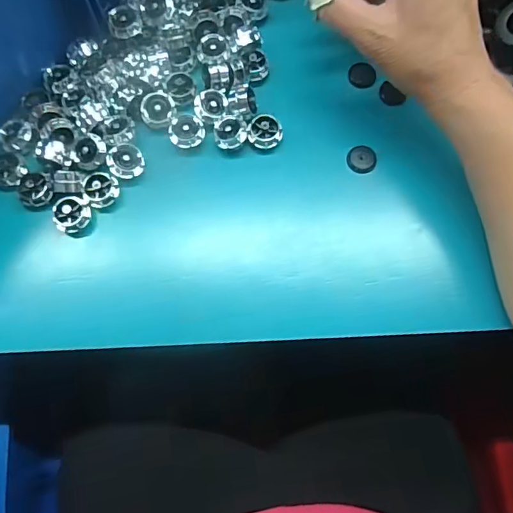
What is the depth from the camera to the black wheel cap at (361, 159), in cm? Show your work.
Edge pixels: (346, 159), (377, 159)
True size across the view ≈ 2.3 cm
Size in the image = 377 − 346 = 31 px
Focal length ≈ 480 px
Distance from the camera = focal length × true size ÷ size in the image = 480 × 2.3 ÷ 31 = 35.6 cm
